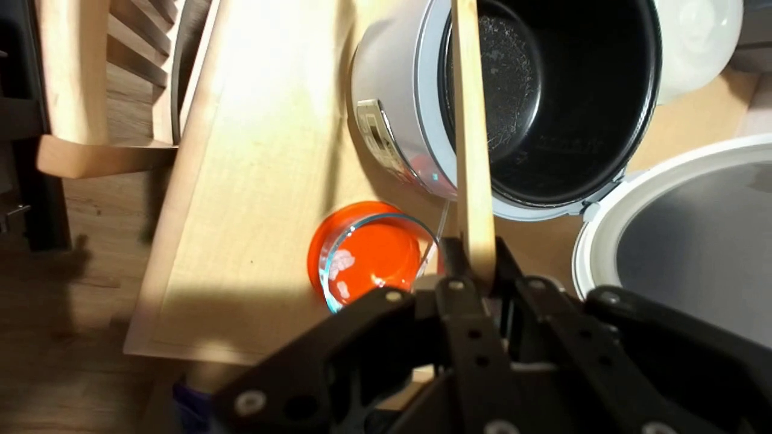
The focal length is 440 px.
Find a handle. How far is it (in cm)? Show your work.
Position in the image: (474, 132)
Edge pixels: (456, 143), (487, 140)
Apparent size = sqrt((487 - 456)^2 + (143 - 140)^2) = 31 px
Real size ≈ 1.2 cm
Depth = focal length * real size / apparent size = 440 * 1.2 / 31 = 17.0 cm
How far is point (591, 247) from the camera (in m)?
0.410
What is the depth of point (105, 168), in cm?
43.7
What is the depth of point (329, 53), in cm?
54.1
